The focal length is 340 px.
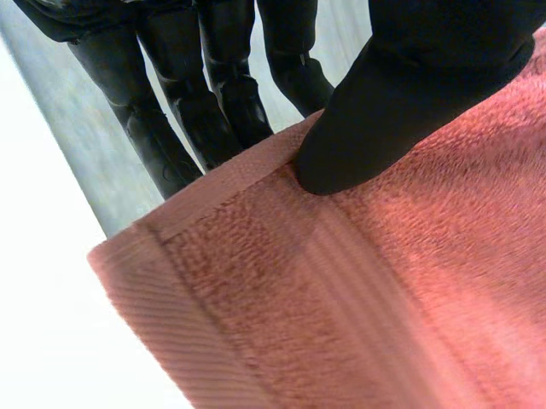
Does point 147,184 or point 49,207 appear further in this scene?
point 147,184

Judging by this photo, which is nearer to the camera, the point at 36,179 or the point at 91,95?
the point at 36,179

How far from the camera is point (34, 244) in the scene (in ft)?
1.52

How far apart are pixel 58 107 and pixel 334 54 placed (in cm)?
52.0

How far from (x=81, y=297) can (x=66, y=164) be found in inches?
10.06

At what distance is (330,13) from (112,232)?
0.59m

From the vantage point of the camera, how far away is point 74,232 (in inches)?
21.87

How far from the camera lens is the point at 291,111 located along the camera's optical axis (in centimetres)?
64.9

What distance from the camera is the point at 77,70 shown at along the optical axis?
596 mm

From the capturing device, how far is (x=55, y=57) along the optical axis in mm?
587

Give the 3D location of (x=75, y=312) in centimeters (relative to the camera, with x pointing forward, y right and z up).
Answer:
(48.4, -28.9, -15.3)

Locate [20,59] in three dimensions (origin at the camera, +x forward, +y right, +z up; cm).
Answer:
(58.1, -44.2, 26.0)

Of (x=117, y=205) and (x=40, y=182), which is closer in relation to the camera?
(x=40, y=182)

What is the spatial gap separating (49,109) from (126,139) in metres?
0.14

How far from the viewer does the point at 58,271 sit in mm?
484

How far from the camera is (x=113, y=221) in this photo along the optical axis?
2.154 feet

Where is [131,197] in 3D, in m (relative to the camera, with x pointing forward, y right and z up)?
(0.651, -0.277, 0.020)

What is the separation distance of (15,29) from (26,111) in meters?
0.15

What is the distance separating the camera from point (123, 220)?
0.66 meters

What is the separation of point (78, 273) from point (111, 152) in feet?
0.77

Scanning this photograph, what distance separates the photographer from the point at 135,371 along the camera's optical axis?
1.768 ft
